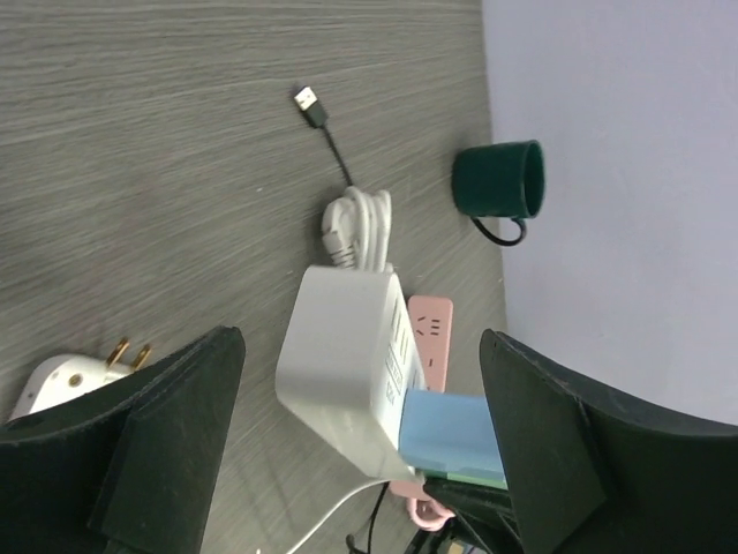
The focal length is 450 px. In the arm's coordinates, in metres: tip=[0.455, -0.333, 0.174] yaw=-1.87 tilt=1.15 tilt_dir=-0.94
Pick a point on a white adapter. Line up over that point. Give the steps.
White adapter: at (349, 366)
Going straight down, the gripper lands at: (360, 334)
Gap right in the picture ≈ -0.015 m
Gap up in the picture ≈ -0.007 m
Picture right, in the arm's axes = (cos(yaw), sin(yaw)) = (cos(-1.87), sin(-1.87)) = (-0.295, -0.956)
Picture up, in the arm's axes = (-sin(yaw), cos(yaw)) = (0.956, -0.295)
Move = gap right * picture right + gap up * picture up = -0.015 * (-0.295, -0.956) + (-0.007) * (0.956, -0.295) = (-0.002, 0.016) m
Goal = tip + move = (0.455, -0.333) + (-0.002, 0.016) = (0.453, -0.317) m
Length of the move = sqrt((-0.002)^2 + 0.016^2) = 0.016 m
Lined up before the move (within 0.02 m)? 0.016 < 0.02, so yes
